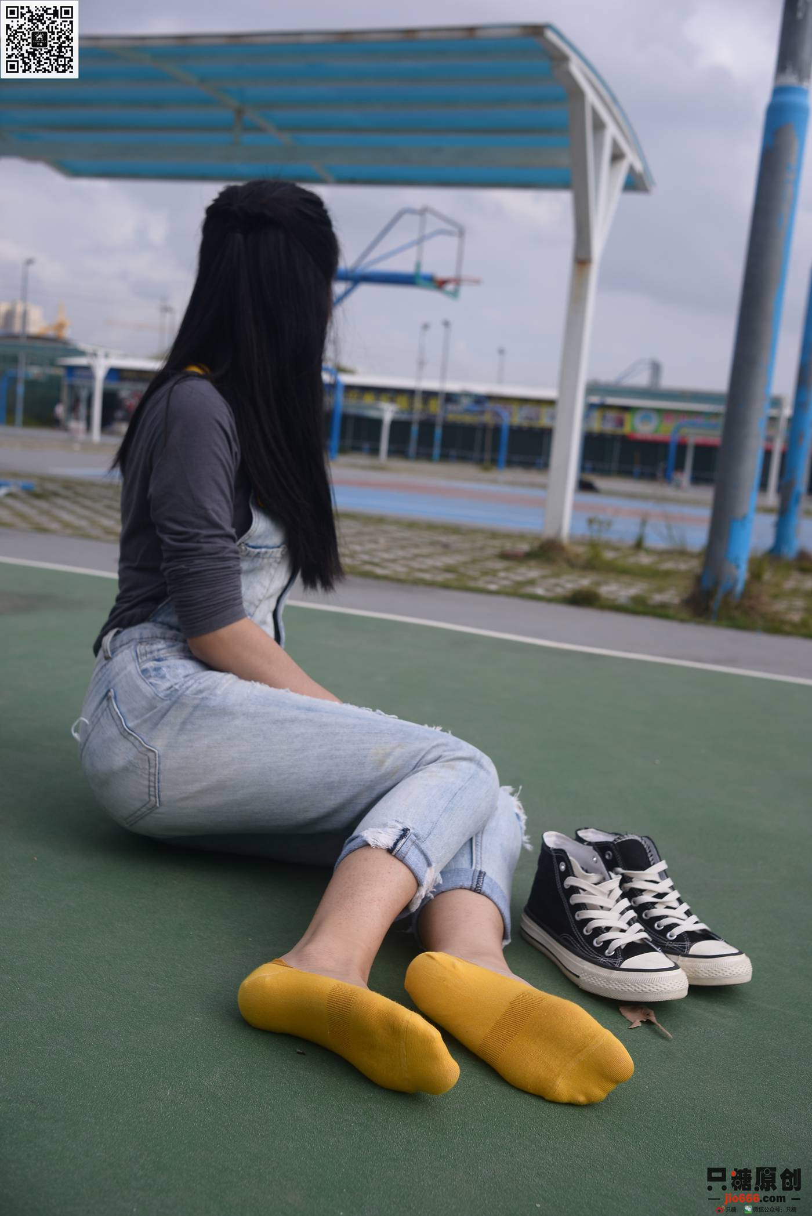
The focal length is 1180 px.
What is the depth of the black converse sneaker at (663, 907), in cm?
146.8
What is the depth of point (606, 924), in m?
1.377
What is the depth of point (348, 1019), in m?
1.108
